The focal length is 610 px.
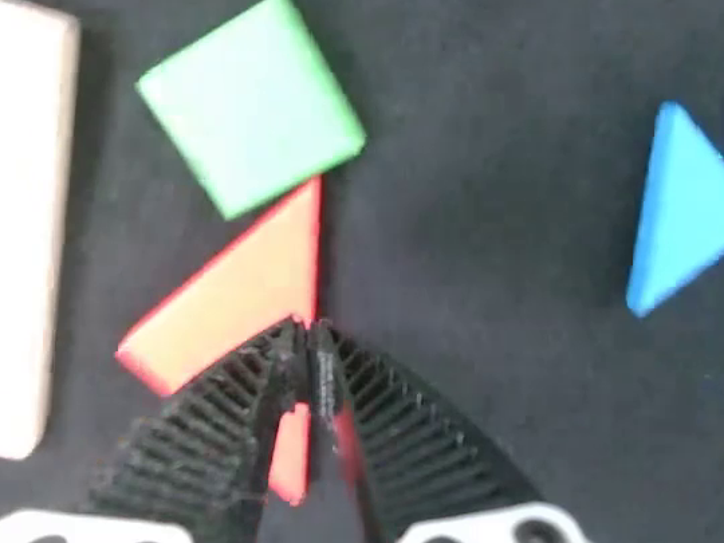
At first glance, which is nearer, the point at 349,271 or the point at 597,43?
the point at 597,43

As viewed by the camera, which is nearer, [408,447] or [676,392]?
[408,447]

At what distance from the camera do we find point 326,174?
0.474 feet

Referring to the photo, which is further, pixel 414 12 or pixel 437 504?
pixel 414 12

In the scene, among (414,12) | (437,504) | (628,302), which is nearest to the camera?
(437,504)

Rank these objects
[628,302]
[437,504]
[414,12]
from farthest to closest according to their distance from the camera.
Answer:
1. [628,302]
2. [414,12]
3. [437,504]

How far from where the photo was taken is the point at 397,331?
162mm

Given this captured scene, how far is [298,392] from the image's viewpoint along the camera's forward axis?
0.125 m

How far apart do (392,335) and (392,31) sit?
76 millimetres

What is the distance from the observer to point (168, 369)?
0.161 m

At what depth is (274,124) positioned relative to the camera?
0.432 feet

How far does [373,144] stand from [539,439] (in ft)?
0.323

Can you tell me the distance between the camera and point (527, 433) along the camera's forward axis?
0.582 feet

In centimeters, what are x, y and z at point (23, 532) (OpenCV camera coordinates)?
(-4.1, 3.2, 7.5)

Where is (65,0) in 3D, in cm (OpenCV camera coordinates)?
(-6.4, -5.8, 12.8)

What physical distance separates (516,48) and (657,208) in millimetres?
48

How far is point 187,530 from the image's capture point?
0.079 metres

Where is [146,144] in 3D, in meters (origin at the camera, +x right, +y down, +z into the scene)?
(-0.051, -0.030, 0.141)

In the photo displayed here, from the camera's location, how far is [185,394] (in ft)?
0.335

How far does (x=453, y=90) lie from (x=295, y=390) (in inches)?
2.92

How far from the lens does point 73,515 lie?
78 millimetres

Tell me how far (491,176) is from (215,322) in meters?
0.078

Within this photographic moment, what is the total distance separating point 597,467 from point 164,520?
0.141 meters
